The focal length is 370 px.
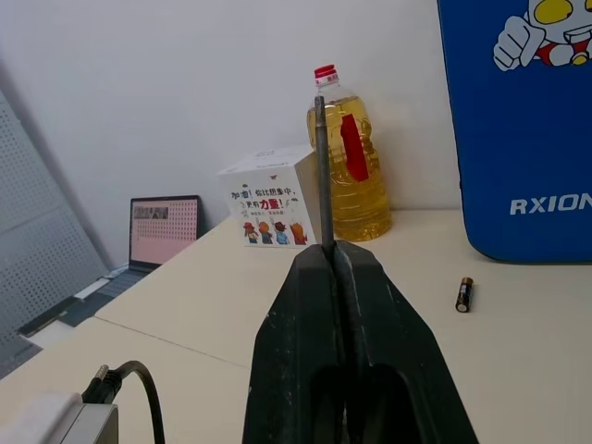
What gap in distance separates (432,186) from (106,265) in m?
1.257

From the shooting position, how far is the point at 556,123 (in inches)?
13.75

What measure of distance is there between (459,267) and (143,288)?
0.508 m

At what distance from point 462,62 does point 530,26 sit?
0.199ft

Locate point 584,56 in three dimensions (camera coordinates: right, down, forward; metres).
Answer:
(0.262, -0.146, 0.320)

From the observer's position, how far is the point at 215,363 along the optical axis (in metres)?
0.410

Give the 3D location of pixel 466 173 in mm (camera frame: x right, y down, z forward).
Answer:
(199, -54, 407)

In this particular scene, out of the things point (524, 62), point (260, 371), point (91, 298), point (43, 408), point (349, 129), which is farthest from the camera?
point (91, 298)

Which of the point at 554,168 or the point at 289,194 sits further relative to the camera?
the point at 289,194

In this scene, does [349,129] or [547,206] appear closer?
[547,206]

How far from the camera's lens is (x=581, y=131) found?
0.343 m

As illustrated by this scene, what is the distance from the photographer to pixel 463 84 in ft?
1.229

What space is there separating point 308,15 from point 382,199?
1.015 ft

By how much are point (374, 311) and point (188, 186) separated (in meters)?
0.901

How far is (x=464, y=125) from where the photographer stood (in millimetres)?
389

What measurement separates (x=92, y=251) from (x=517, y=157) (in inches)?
55.73

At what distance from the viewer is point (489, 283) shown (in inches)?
16.14

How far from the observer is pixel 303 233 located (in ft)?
1.903

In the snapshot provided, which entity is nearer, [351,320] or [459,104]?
[351,320]

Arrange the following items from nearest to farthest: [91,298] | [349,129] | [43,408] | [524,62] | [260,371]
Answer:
[260,371]
[43,408]
[524,62]
[349,129]
[91,298]

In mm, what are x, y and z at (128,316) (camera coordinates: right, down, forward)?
(-255, 150, 561)

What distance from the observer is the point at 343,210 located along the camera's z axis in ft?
1.829

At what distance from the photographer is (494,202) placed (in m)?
0.405
